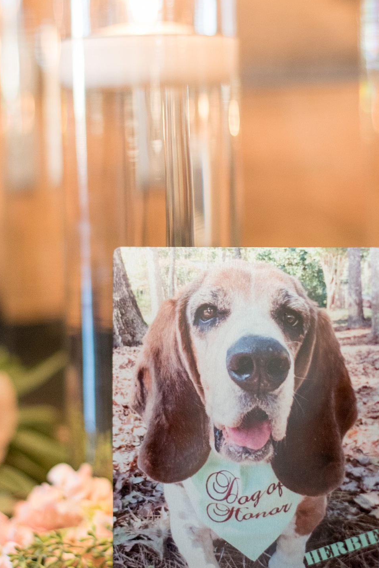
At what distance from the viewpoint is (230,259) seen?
15.0 inches

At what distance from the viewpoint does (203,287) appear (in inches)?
15.1

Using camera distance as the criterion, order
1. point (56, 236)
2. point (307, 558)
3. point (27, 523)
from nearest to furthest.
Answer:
point (307, 558), point (27, 523), point (56, 236)

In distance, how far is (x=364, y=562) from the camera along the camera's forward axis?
36 centimetres

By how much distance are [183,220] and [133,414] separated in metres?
0.12

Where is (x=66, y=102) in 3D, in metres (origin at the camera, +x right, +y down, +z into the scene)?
(-0.07, -0.10, 0.51)

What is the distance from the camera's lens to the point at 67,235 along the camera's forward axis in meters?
0.53

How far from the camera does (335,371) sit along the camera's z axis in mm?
368

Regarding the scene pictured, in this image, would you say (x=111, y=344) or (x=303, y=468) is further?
(x=111, y=344)

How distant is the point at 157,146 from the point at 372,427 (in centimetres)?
19

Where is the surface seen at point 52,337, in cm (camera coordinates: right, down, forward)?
(-12, 5, 82)

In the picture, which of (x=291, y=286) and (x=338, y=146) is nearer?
(x=291, y=286)

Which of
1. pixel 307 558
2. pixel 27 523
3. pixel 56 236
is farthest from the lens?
pixel 56 236

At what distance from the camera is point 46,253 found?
797 mm

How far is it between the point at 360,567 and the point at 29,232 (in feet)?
1.65

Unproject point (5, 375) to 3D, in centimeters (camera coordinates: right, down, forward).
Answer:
(-12, 6, 62)

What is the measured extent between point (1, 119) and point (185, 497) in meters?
0.47

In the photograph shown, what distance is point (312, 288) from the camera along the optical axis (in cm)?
37

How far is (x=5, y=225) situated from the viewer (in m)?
0.81

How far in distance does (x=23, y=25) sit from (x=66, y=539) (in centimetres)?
42

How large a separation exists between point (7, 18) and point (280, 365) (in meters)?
0.45

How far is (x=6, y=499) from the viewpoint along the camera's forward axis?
53 cm
